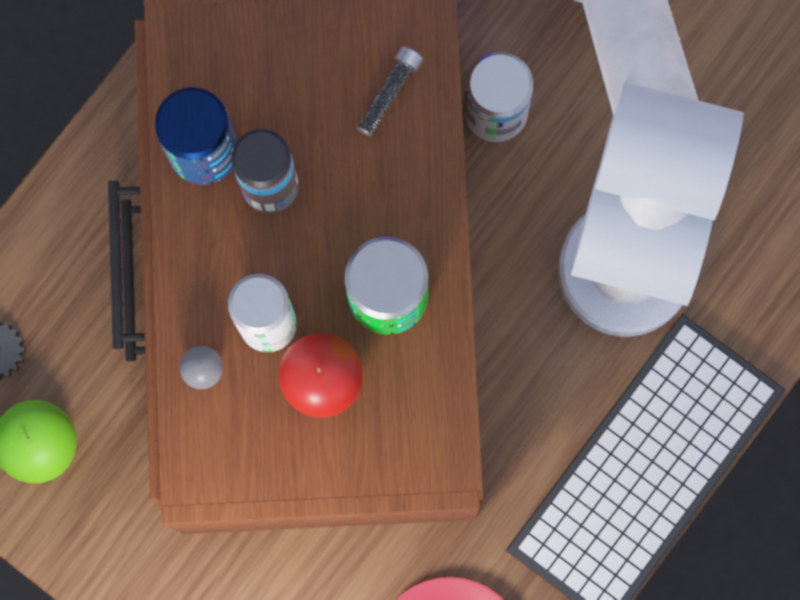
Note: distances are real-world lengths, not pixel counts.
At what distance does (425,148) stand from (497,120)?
135mm

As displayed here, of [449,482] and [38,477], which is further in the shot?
[38,477]

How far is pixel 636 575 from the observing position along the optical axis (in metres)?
2.28

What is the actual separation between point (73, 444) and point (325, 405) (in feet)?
1.11

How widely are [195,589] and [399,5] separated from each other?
621 millimetres

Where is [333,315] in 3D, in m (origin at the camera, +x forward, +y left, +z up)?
(2.134, 0.062, -0.014)

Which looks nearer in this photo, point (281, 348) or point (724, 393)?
point (281, 348)

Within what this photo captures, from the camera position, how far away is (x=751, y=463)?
312.5 centimetres

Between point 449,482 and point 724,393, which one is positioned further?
point 724,393

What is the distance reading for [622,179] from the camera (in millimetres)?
2070

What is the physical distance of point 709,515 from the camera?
10.221 ft

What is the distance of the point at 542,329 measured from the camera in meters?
2.34

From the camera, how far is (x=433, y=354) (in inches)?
83.78

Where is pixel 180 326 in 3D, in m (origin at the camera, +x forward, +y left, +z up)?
(2.134, 0.205, -0.025)

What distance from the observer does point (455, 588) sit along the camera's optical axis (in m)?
2.28

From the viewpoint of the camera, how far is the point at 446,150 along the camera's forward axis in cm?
215.7

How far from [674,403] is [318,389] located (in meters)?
0.43
